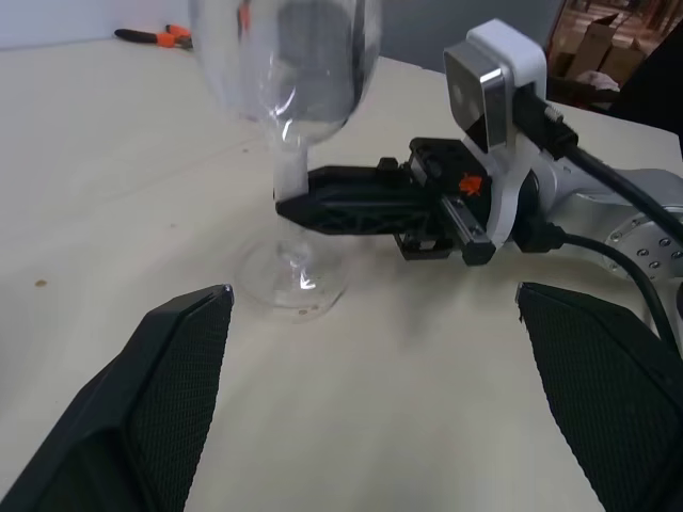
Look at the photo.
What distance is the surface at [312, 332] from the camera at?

22.8 cm

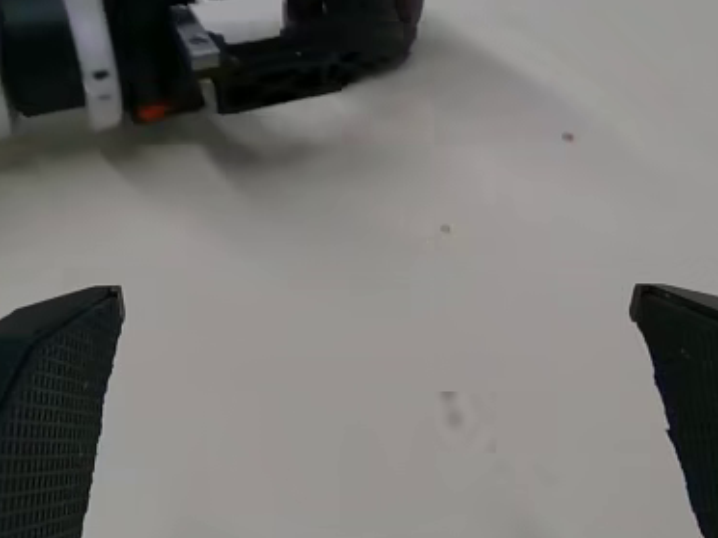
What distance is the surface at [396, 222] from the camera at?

27.7 cm

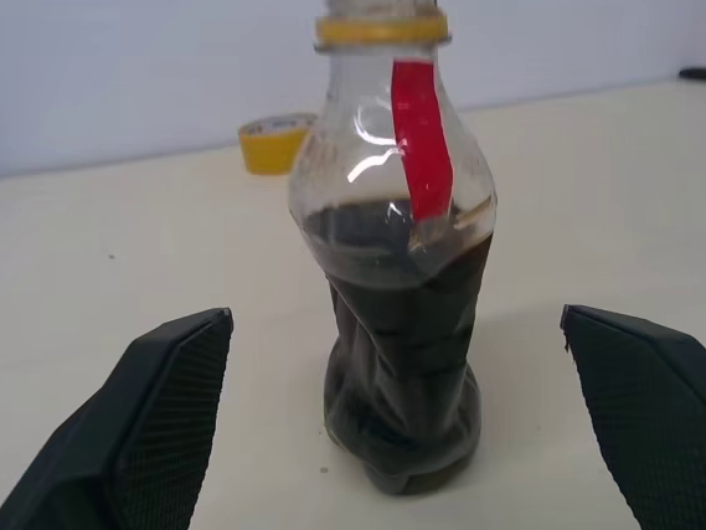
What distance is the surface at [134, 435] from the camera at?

6.1 cm

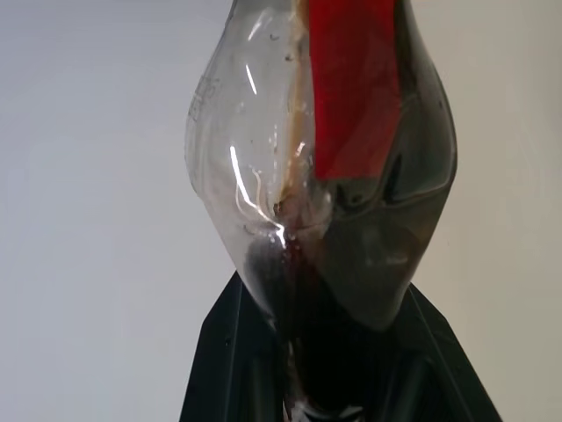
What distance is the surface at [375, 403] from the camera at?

6.5 cm

